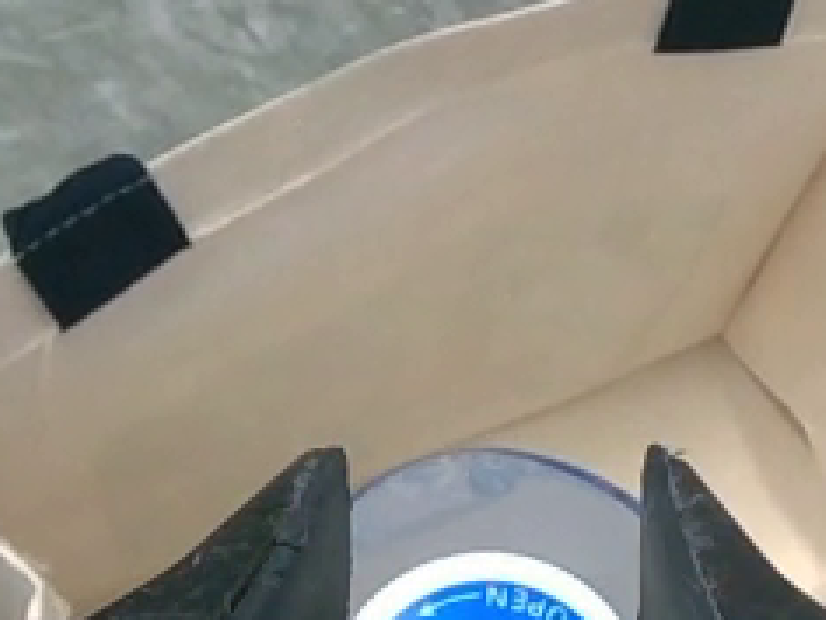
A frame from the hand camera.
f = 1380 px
Cutting the print down the middle and keeping only the right piece, would you still have most of the bag at <750, 215>? yes
If the image centre were the origin and the x-axis pointed left, would the bag at <750, 215>'s x value be positive or negative? negative
